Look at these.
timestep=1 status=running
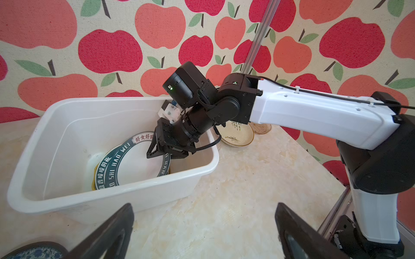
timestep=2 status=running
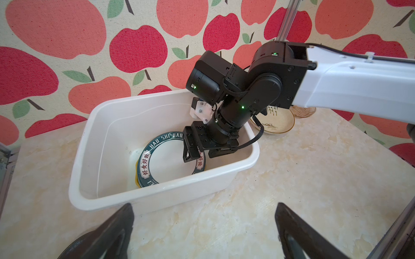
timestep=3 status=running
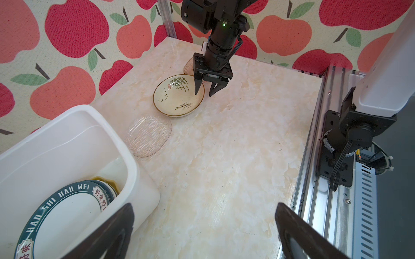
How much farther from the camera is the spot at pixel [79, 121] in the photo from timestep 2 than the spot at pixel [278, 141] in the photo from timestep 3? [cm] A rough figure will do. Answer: 13 cm
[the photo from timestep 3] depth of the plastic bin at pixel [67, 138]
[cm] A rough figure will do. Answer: ~31 cm
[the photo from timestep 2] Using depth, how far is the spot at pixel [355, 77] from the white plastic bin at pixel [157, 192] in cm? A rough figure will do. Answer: ~29 cm
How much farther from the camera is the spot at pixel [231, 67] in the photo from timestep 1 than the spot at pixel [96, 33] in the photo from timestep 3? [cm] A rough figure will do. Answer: 35 cm
